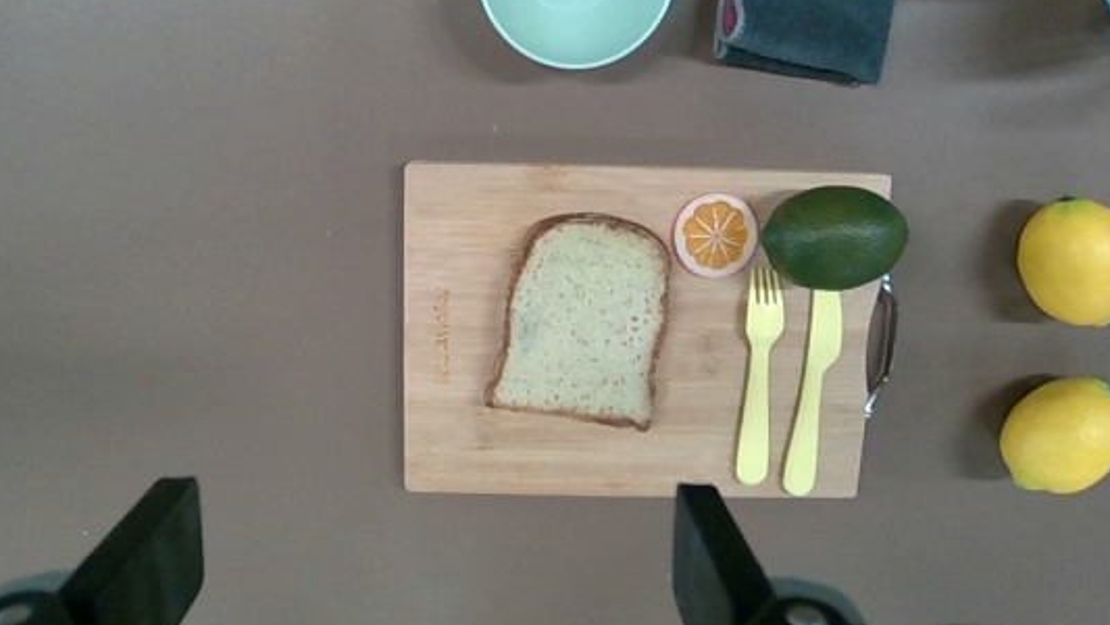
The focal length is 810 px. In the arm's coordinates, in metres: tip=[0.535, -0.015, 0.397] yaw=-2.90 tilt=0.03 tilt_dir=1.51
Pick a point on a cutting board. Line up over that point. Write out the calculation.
Cutting board: at (473, 215)
Going straight down, the gripper lands at: (481, 216)
Gap right in the image ≈ -0.005 m
Gap up in the image ≈ 0.001 m
Image right, in the arm's axes = (cos(yaw), sin(yaw)) = (cos(-2.90), sin(-2.90)) = (-0.971, -0.239)
Image up, in the arm's axes = (-sin(yaw), cos(yaw)) = (0.239, -0.971)
Move = gap right × image right + gap up × image up = -0.005 × (-0.971, -0.239) + 0.001 × (0.239, -0.971) = (0.005, 0.000) m
New position = tip + move = (0.535, -0.015) + (0.005, 0.000) = (0.540, -0.015) m
Distance to move = √(0.005² + 0.000²) = 0.005 m
Lined up before moving (within 0.02 m)? 0.005 < 0.02, so yes
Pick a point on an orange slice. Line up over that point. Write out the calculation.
Orange slice: at (717, 226)
Going straight down, the gripper lands at: (481, 216)
Gap right in the image ≈ 0.159 m
Gap up in the image ≈ -0.008 m
Image right, in the arm's axes = (cos(yaw), sin(yaw)) = (cos(-2.90), sin(-2.90)) = (-0.971, -0.239)
Image up, in the arm's axes = (-sin(yaw), cos(yaw)) = (0.239, -0.971)
Move = gap right × image right + gap up × image up = 0.159 × (-0.971, -0.239) + (-0.008) × (0.239, -0.971) = (-0.156, -0.030) m
New position = tip + move = (0.535, -0.015) + (-0.156, -0.030) = (0.379, -0.045) m
Distance to move = √((-0.156)² + (-0.030)²) = 0.159 m
Lined up before moving (within 0.02 m)? 0.159 ≥ 0.02, so no
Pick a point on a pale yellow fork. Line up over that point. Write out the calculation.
Pale yellow fork: at (765, 321)
Going straight down, the gripper lands at: (481, 216)
Gap right in the image ≈ 0.192 m
Gap up in the image ≈ -0.074 m
Image right, in the arm's axes = (cos(yaw), sin(yaw)) = (cos(-2.90), sin(-2.90)) = (-0.971, -0.239)
Image up, in the arm's axes = (-sin(yaw), cos(yaw)) = (0.239, -0.971)
Move = gap right × image right + gap up × image up = 0.192 × (-0.971, -0.239) + (-0.074) × (0.239, -0.971) = (-0.204, 0.026) m
New position = tip + move = (0.535, -0.015) + (-0.204, 0.026) = (0.331, 0.011) m
Distance to move = √((-0.204)² + 0.026²) = 0.206 m
Lined up before moving (within 0.02 m)? 0.206 ≥ 0.02, so no
